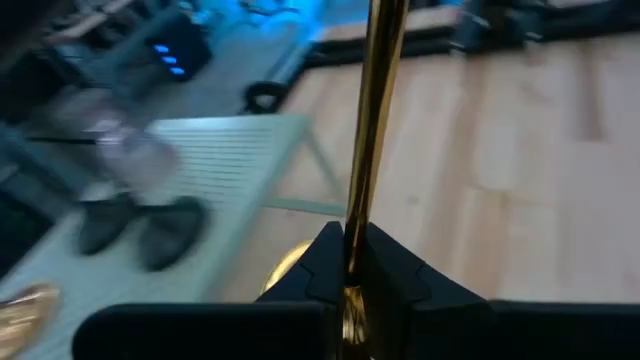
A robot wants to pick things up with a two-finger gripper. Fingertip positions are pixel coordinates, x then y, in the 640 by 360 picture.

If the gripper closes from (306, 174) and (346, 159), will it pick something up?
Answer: Yes

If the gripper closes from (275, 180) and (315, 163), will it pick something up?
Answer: No

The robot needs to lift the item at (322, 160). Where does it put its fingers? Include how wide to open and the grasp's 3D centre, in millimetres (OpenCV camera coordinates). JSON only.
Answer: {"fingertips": [[313, 170], [337, 161]], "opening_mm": 31, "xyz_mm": [4, -22, 396]}

